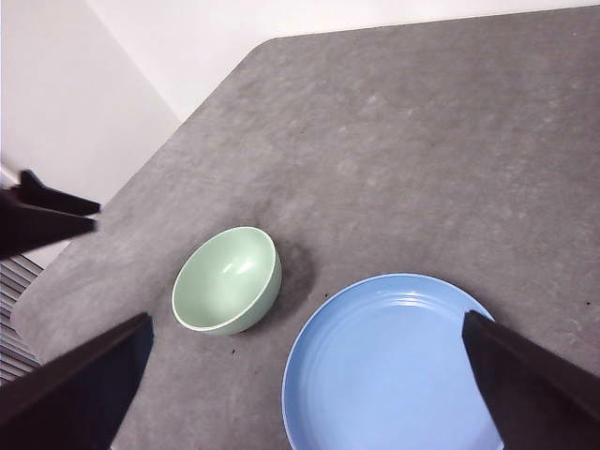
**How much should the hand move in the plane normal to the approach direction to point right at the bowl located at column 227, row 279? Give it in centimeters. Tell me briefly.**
The gripper should go 10.2 cm left and 19.0 cm down.

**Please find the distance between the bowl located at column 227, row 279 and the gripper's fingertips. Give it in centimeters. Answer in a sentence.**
The gap between the jaw tips and the bowl located at column 227, row 279 is about 43.1 cm.

